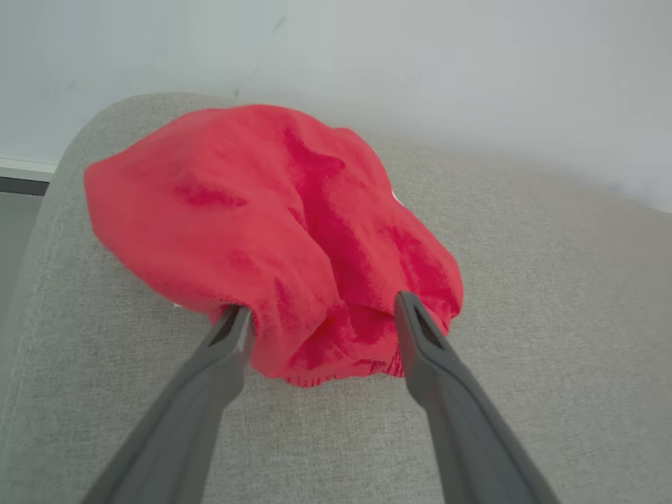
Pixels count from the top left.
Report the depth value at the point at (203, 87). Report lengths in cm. approx. 41.0 cm
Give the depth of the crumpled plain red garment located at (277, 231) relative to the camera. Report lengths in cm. approx. 12.4 cm
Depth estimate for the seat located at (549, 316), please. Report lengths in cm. approx. 24.1 cm
